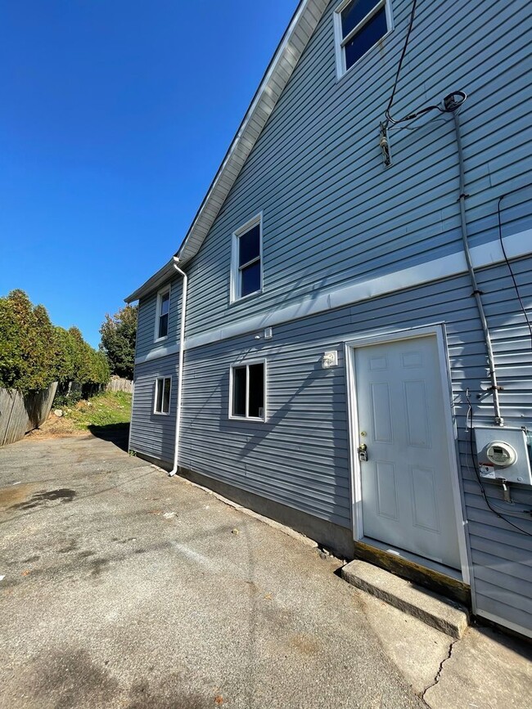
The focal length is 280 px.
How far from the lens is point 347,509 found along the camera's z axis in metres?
3.62

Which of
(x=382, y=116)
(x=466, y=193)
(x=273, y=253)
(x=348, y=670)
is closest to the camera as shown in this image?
(x=348, y=670)

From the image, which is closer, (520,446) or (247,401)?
(520,446)

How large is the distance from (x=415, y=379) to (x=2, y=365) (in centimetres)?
1354

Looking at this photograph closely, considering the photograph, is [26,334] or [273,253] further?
[26,334]

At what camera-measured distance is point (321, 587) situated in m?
3.03

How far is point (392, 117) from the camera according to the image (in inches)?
148

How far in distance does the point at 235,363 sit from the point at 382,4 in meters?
6.13

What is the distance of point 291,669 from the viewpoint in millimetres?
2055

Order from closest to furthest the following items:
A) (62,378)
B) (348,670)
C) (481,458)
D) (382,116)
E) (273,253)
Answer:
(348,670) → (481,458) → (382,116) → (273,253) → (62,378)

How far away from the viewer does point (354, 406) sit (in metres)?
3.67

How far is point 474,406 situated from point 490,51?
3720 mm

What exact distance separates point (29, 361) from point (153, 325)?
20.5ft

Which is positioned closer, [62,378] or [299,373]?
[299,373]

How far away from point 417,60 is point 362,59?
1059 millimetres

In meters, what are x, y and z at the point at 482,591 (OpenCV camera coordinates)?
(1.87, 2.06, 2.46)

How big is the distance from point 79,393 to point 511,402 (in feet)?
73.5

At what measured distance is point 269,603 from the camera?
2791mm

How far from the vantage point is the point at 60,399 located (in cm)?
1720

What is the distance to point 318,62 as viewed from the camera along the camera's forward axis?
5004 mm

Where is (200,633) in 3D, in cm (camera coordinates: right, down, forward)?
(-55, 235, 240)

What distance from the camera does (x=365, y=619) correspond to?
2553 mm

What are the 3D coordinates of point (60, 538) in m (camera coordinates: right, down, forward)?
(-2.92, 2.61, 4.04)
